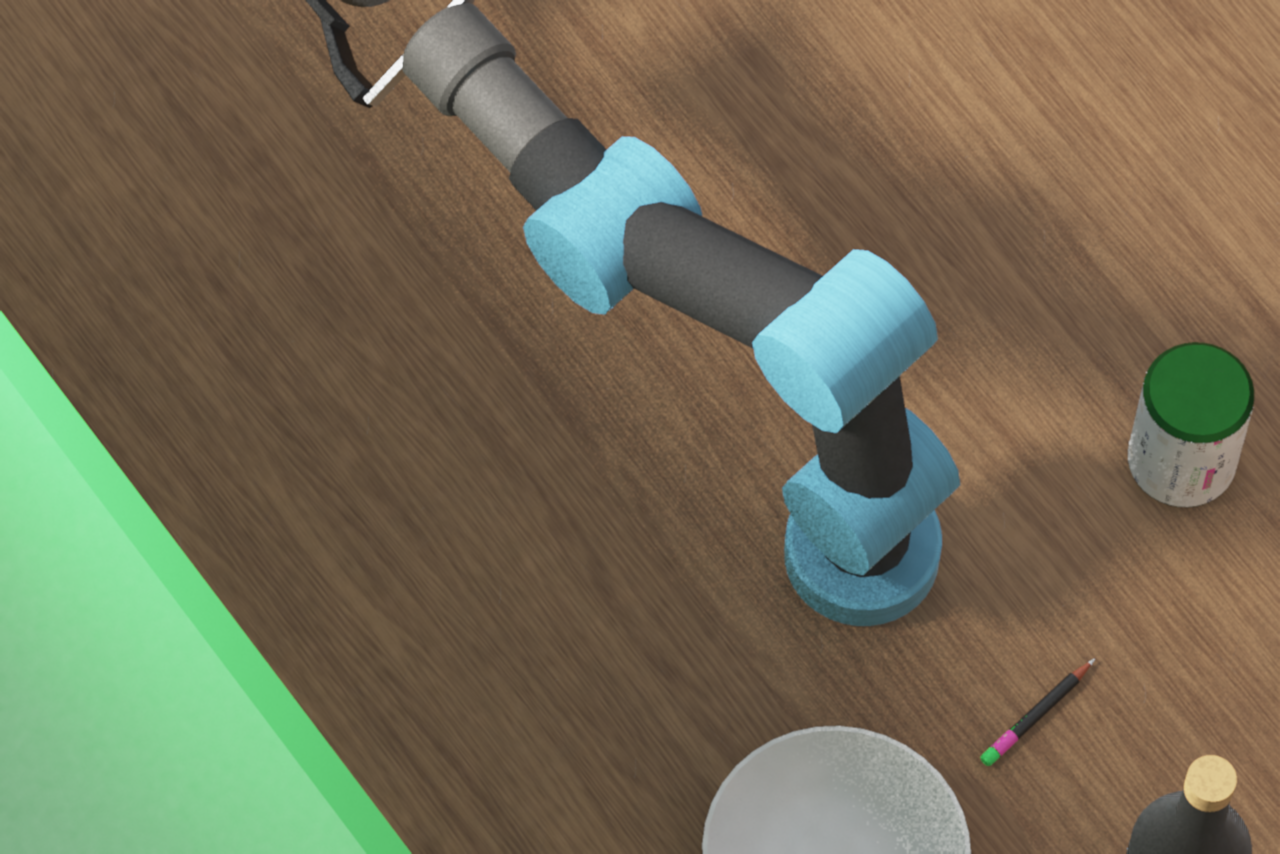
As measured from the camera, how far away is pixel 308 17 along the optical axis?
4091mm

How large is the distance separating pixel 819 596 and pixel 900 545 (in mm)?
67

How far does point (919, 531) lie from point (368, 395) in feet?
1.272

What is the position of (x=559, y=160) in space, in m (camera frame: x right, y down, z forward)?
(-0.052, -0.172, 3.769)

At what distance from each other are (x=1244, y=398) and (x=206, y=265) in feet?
2.351

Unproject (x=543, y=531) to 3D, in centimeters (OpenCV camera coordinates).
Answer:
(-6.5, 7.0, 392.7)

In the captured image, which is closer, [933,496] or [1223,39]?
[933,496]

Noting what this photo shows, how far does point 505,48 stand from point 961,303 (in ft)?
1.302

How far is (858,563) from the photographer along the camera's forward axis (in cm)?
380.6

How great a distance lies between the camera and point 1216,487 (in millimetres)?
3926

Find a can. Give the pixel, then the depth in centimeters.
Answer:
(1190, 424), 385.0 centimeters

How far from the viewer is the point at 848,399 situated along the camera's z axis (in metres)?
3.648

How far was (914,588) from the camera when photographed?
3879 millimetres

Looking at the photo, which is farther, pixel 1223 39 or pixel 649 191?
pixel 1223 39

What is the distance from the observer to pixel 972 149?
4.059 meters

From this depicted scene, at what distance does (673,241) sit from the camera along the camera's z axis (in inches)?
146.62

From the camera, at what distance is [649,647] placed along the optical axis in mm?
3893
